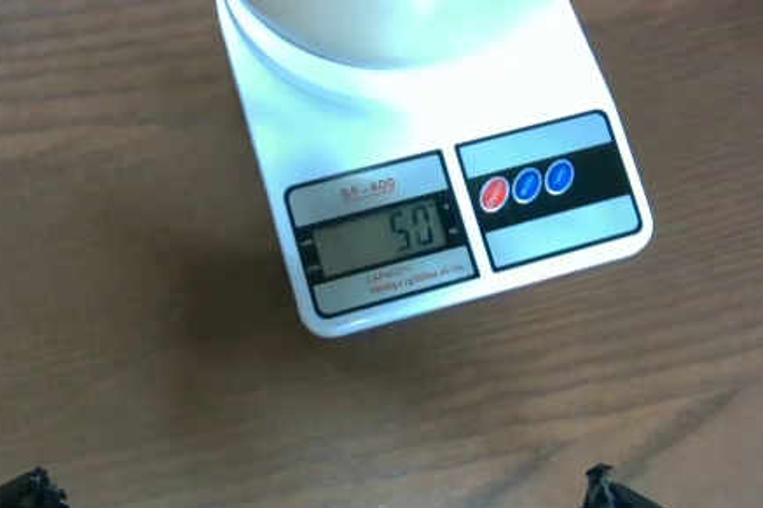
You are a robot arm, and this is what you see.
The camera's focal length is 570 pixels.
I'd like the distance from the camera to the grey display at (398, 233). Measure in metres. 0.227
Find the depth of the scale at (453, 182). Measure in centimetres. 23.0
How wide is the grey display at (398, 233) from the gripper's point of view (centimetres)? 2.0
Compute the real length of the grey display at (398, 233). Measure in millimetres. 51
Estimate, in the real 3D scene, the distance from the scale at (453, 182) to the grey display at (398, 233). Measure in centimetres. 3.1
